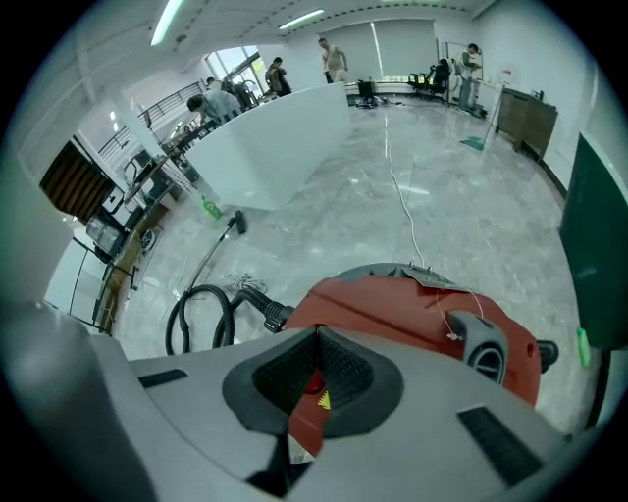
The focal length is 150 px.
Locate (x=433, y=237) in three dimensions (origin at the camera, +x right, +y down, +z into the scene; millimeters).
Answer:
(522, -77, 576)

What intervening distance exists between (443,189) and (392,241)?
0.537 metres

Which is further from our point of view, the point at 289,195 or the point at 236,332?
the point at 289,195

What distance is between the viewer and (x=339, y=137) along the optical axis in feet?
4.016

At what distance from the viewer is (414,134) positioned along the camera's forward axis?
1139 millimetres

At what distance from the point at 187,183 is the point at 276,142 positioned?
3069 mm

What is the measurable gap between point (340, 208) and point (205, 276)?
965mm

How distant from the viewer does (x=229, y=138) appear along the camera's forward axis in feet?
1.752

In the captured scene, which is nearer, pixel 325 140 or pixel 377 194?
pixel 377 194

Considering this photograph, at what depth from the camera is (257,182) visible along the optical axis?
0.765 meters

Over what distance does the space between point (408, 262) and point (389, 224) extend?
8.45 inches

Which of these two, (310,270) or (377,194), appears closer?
(310,270)

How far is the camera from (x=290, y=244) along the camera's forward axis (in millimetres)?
772

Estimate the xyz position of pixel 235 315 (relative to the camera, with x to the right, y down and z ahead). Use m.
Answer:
(-0.405, 0.299, 0.651)

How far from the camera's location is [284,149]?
78.3cm

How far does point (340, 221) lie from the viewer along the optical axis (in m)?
0.760

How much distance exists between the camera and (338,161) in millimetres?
1100

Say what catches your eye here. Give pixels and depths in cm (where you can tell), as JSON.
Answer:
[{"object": "small red round button", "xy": [311, 383]}, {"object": "thin white cable", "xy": [402, 201]}, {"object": "large white block", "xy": [276, 138], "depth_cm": 70.5}]
